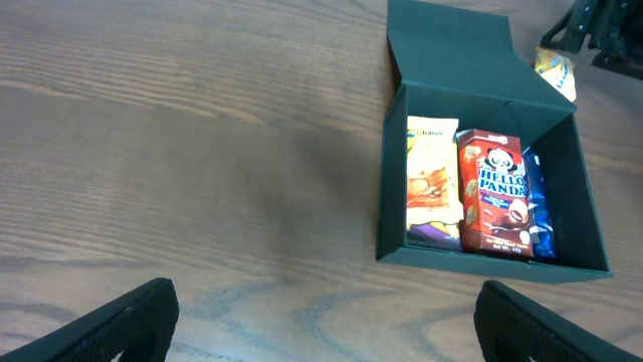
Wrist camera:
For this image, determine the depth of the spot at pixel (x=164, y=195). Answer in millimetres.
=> Maybe 357 millimetres.
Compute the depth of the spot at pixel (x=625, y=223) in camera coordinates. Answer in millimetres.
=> Somewhere near 403 millimetres.
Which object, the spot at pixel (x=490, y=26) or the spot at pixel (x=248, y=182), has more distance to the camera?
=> The spot at pixel (x=490, y=26) is the more distant one.
